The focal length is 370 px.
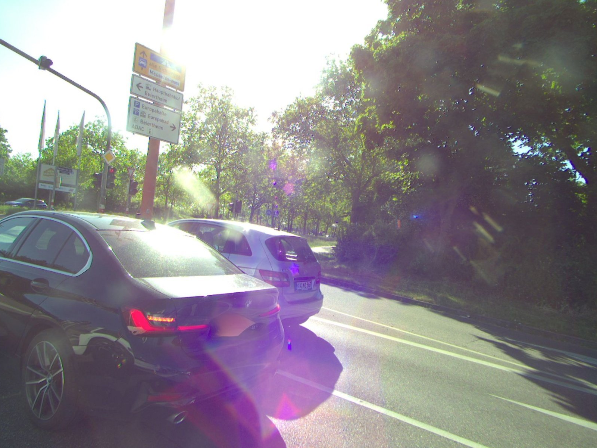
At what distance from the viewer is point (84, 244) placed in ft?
8.85

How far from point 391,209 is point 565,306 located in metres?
9.55

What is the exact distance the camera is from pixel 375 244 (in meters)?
15.8

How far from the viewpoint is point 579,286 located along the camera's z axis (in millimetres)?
11171

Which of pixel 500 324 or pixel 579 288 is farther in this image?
pixel 579 288

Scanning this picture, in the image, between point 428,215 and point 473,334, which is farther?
point 428,215

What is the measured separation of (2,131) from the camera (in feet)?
180

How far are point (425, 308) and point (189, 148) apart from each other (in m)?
28.3

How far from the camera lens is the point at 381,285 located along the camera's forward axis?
12.9 meters

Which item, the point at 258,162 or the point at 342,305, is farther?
the point at 258,162

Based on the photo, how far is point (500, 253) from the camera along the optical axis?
13095 mm

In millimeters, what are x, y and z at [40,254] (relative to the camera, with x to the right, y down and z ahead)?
(-2286, 263, 3133)

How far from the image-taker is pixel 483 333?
8.21 metres

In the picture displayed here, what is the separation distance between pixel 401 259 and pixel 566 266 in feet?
18.9

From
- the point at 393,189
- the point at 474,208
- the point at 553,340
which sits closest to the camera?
the point at 553,340

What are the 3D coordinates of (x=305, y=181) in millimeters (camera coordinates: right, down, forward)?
(571, -3566, 32327)

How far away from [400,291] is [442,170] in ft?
13.3

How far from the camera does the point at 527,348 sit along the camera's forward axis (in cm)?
732

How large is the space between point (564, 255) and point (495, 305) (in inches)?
117

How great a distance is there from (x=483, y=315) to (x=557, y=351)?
8.30ft

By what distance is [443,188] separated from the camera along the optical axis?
13.8 meters

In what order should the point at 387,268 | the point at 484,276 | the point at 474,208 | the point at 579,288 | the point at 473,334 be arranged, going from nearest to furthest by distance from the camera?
the point at 473,334
the point at 579,288
the point at 484,276
the point at 387,268
the point at 474,208

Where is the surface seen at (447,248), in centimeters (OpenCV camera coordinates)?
(550, 88, 1397)
